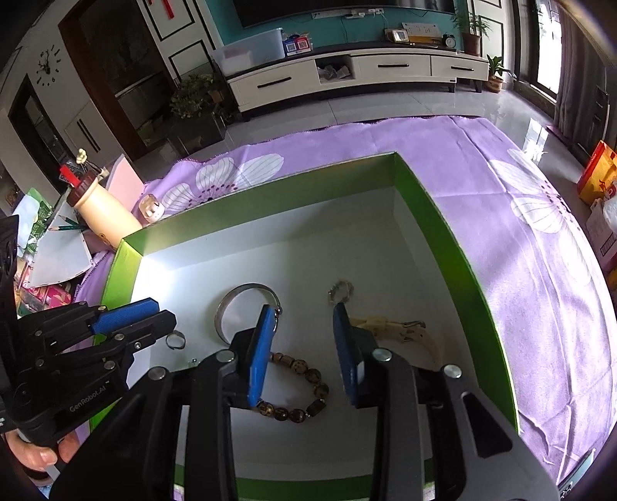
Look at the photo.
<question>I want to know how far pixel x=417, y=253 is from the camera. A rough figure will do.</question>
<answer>18 cm</answer>
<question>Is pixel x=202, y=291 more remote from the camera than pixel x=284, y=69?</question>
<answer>no</answer>
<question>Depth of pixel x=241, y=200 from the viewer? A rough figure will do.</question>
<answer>18 cm</answer>
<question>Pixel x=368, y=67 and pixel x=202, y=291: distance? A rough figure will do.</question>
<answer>170 cm</answer>
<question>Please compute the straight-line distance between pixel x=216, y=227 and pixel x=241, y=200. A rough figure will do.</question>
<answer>4 cm</answer>
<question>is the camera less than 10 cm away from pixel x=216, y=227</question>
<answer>no</answer>
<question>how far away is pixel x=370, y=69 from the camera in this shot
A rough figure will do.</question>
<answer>122 cm</answer>
